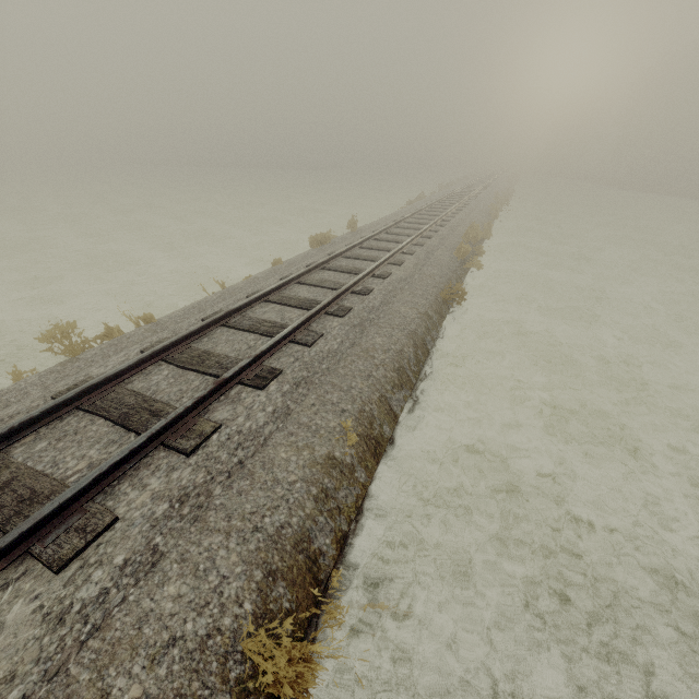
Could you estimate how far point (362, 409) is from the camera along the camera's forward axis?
202 inches

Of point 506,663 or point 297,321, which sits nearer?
point 506,663

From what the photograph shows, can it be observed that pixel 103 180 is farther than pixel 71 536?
Yes

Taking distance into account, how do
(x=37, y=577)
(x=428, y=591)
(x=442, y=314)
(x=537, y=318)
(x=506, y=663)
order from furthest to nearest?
(x=537, y=318) → (x=442, y=314) → (x=428, y=591) → (x=506, y=663) → (x=37, y=577)

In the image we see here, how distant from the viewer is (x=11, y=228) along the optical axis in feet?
60.6

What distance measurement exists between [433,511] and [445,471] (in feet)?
2.64

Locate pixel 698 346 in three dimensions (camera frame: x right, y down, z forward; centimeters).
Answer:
(935, -7, 937)

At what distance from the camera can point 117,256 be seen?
1545cm

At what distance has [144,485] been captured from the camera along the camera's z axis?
3674 mm

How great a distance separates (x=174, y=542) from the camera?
3299mm

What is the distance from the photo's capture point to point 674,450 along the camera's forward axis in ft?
19.7

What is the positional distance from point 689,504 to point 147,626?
690cm

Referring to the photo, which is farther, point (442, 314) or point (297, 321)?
point (442, 314)

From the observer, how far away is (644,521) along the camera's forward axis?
15.7ft

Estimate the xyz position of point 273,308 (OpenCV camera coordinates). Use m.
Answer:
(-1.68, -0.91, 7.74)

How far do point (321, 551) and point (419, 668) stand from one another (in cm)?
137

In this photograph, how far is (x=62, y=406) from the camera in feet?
14.9

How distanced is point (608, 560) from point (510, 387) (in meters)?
3.75

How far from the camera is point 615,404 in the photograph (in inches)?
281

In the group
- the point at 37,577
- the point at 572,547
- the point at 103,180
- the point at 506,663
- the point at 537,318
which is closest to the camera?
the point at 37,577

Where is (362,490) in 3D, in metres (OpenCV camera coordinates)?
(0.16, 1.80, 4.45)
